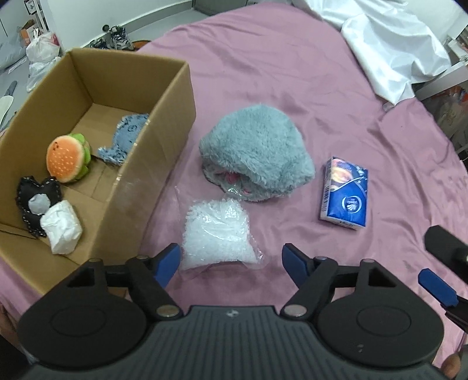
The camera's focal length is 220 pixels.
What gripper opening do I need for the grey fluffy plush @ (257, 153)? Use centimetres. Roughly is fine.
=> About 10 cm across.
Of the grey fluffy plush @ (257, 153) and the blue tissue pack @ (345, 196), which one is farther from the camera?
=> The blue tissue pack lies farther out.
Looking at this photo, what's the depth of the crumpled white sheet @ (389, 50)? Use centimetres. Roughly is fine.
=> About 38 cm.
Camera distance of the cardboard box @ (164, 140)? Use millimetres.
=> Maybe 157 mm.
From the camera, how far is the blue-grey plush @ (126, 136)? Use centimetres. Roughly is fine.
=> Roughly 19 cm from the viewpoint.
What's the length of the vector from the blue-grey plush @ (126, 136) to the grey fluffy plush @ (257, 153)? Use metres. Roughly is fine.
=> I'd say 0.13 m.
